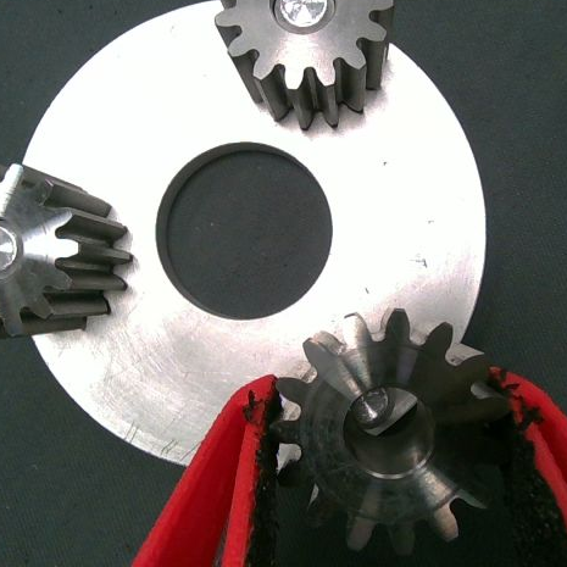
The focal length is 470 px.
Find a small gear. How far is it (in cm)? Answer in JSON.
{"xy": [306, 42], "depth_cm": 11.5}
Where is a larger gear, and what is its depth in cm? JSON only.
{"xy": [390, 433], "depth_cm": 8.7}
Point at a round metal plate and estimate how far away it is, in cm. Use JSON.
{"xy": [160, 98], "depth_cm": 13.9}
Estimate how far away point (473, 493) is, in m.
0.081
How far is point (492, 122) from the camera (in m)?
0.147
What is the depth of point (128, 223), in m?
0.138
